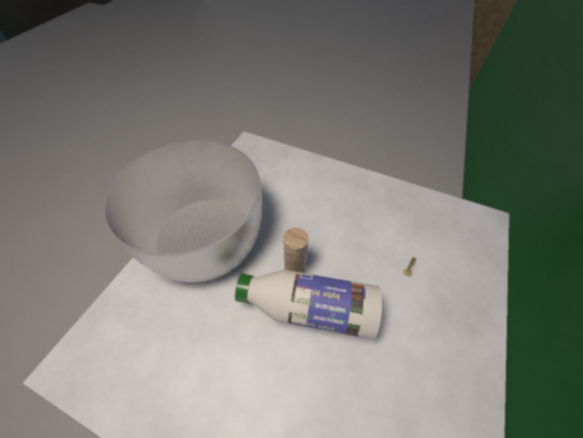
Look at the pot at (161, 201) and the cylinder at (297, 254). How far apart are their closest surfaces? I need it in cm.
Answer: roughly 3 centimeters
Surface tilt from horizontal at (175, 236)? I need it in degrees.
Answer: roughly 0°
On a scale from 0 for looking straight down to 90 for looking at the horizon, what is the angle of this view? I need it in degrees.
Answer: roughly 36°
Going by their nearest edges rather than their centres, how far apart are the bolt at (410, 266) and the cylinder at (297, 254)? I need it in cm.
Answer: roughly 12 centimeters
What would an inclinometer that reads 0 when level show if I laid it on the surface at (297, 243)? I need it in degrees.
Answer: roughly 1°
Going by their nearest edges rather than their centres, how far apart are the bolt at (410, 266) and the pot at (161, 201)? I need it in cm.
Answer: roughly 18 centimeters
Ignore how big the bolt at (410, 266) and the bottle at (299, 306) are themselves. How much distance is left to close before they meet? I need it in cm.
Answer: roughly 5 centimeters
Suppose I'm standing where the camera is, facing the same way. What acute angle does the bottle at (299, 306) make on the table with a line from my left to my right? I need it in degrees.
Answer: roughly 10°
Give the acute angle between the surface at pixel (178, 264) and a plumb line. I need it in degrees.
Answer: roughly 1°
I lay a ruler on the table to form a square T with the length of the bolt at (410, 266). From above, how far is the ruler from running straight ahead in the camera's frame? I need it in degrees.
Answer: roughly 56°
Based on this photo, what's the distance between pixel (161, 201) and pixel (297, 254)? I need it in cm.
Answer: roughly 20 centimeters
